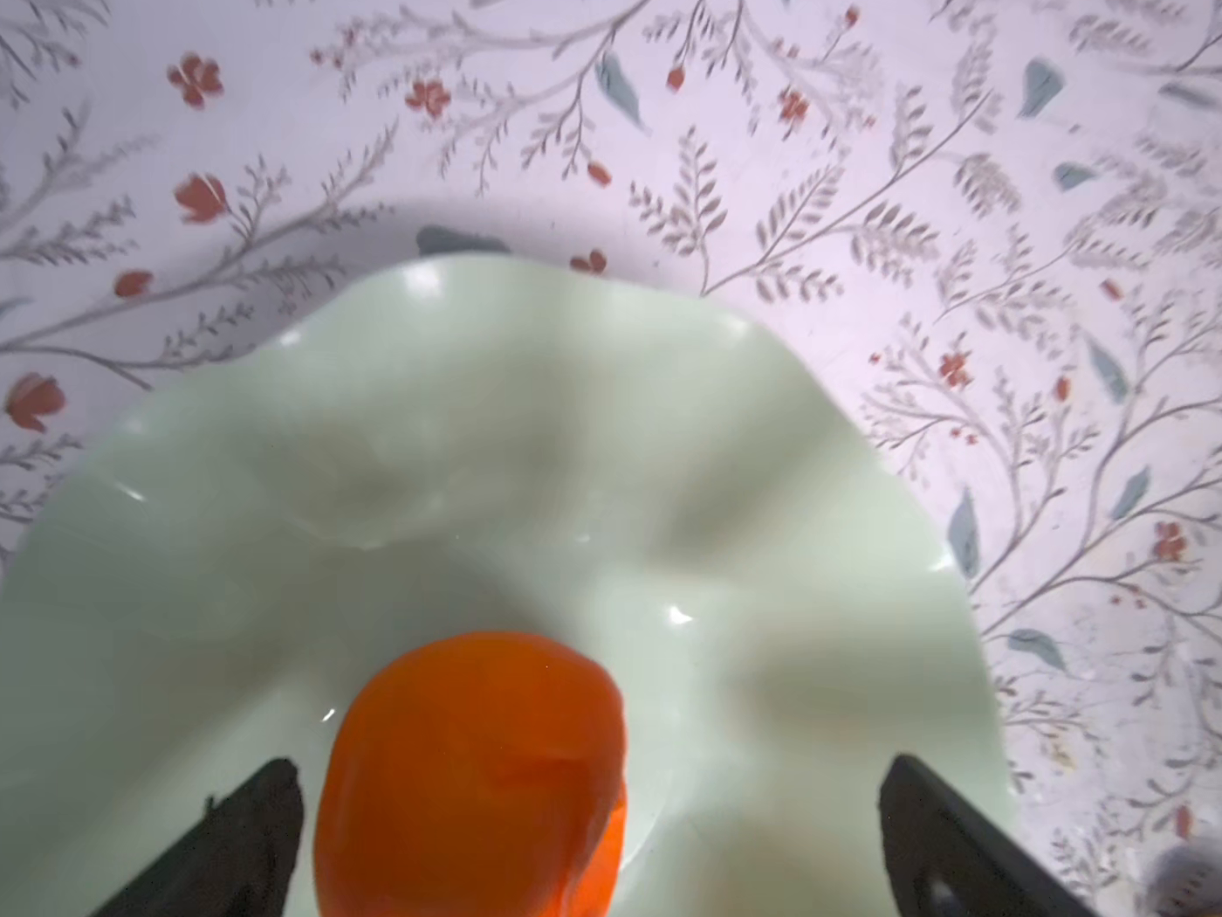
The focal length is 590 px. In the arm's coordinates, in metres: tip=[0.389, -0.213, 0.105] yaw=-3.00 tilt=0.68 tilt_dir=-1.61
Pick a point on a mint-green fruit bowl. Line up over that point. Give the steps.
Mint-green fruit bowl: pixel (477, 439)
Where the gripper would land: (564, 749)
Offset right in the picture ~ -0.020 m
Offset up in the picture ~ 0.066 m
Picture right, in the arm's axes = (cos(yaw), sin(yaw)) = (cos(-3.00), sin(-3.00)) = (-0.990, -0.141)
Picture up, in the arm's axes = (-sin(yaw), cos(yaw)) = (0.141, -0.990)
Move = offset right * picture right + offset up * picture up = -0.020 * (-0.990, -0.141) + 0.066 * (0.141, -0.990) = (0.029, -0.063) m
Goal = tip + move = (0.389, -0.213) + (0.029, -0.063) = (0.418, -0.276) m
Distance to move = sqrt(0.029**2 + (-0.063)**2) = 0.069 m
Lined up before moving (within 0.02 m)? 0.069 >= 0.02, so no
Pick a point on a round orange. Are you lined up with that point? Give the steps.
Round orange: pixel (468, 792)
Where the gripper would land: (564, 749)
Offset right in the picture ~ -0.019 m
Offset up in the picture ~ -0.005 m
Picture right, in the arm's axes = (cos(yaw), sin(yaw)) = (cos(-3.00), sin(-3.00)) = (-0.990, -0.141)
Picture up, in the arm's axes = (-sin(yaw), cos(yaw)) = (0.141, -0.990)
Move = offset right * picture right + offset up * picture up = -0.019 * (-0.990, -0.141) + (-0.005) * (0.141, -0.990) = (0.018, 0.008) m
Goal = tip + move = (0.389, -0.213) + (0.018, 0.008) = (0.407, -0.205) m
Distance to move = sqrt(0.018**2 + 0.008**2) = 0.01970 m
Lined up (within 0.02 m)? 0.01970 < 0.02, so yes
